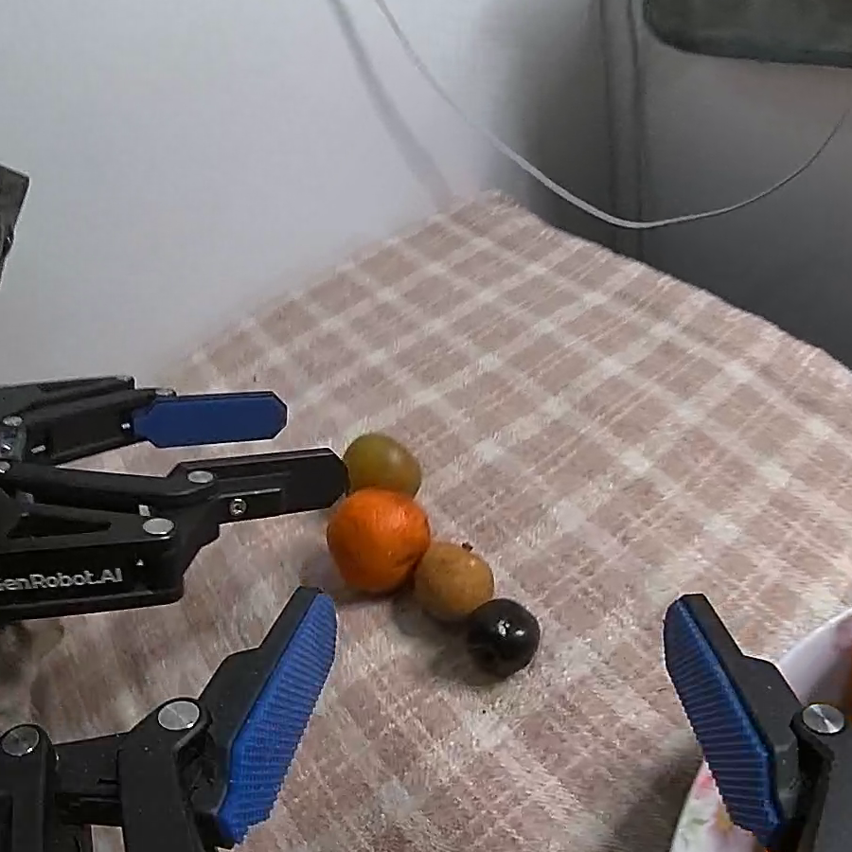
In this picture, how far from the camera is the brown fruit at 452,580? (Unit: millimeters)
It's 194 millimeters away.
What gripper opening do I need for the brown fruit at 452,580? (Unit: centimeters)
I'd estimate 2.7 centimeters.
